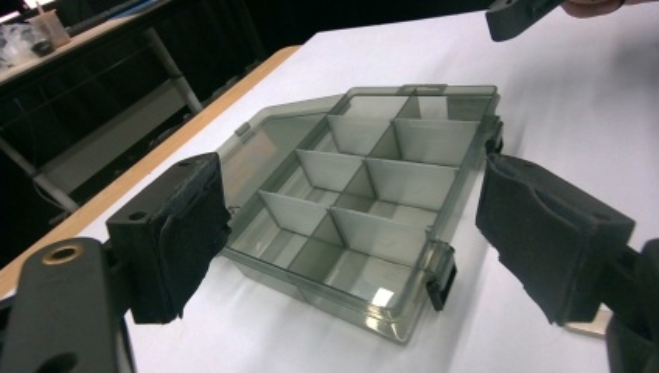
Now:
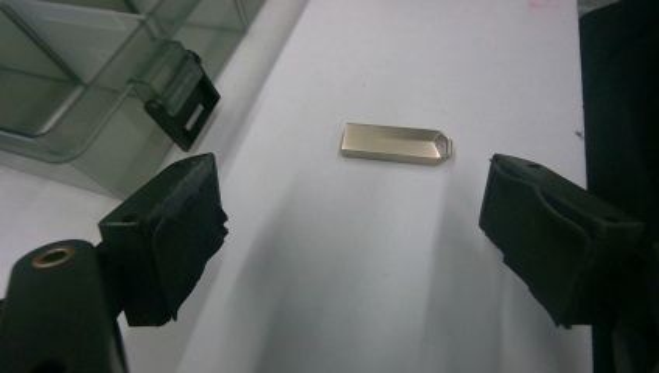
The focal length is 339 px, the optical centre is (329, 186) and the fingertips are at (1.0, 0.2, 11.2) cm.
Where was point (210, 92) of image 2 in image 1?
[454, 270]
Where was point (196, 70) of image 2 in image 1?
[452, 258]
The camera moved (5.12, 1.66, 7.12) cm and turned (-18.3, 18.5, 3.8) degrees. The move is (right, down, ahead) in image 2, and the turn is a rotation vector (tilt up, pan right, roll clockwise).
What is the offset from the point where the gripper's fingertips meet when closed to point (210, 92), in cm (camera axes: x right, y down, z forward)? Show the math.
Match in image 1: (454, 270)
Lens distortion: small
Corrected for the turn = (454, 270) rotated by (18.3, -18.5, -3.8) degrees = (338, 153)
Disparity in x = 338 - 210 = 128 px
Pixels from centre = 338 - 329 = 9 px
Depth = (focal length * move right - pixels from centre * move ahead) / disparity = (339 * 5.12 - 9 * 7.12) / 128 = (1735.68 - 64.08) / 128 = 1671.6 / 128 = 13.1 cm
Right of the camera = (x - centre x) * depth / focal length = (210 - 329) * 13.1 / 339 = -4.6 cm
Down from the camera = (y - centre y) * depth / focal length = (92 - 186) * 13.1 / 339 = -3.6 cm
From the fingertips = (right, down, depth) - fingertips = (-4.6, -3.6, 13.1) - (1.0, 0.2, 11.2) = (-5.6, -3.8, 1.9) cm
Between the fingers? no
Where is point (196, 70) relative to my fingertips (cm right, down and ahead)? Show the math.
Match in image 1: (452, 258)
Lens distortion: small
Corrected for the turn = (452, 258) rotated by (18.3, -18.5, -3.8) degrees = (337, 142)
Disparity in x = 337 - 196 = 141 px
Pixels from centre = 337 - 329 = 8 px
Depth = (focal length * move right - pixels from centre * move ahead) / disparity = (339 * 5.12 - 8 * 7.12) / 141 = (1735.68 - 56.96) / 141 = 1678.72 / 141 = 11.9 cm
Right of the camera = (x - centre x) * depth / focal length = (196 - 329) * 11.9 / 339 = -4.7 cm
Down from the camera = (y - centre y) * depth / focal length = (70 - 186) * 11.9 / 339 = -4.1 cm
From the fingertips = (right, down, depth) - fingertips = (-4.7, -4.1, 11.9) - (1.0, 0.2, 11.2) = (-5.7, -4.3, 0.7) cm
Between the fingers? no
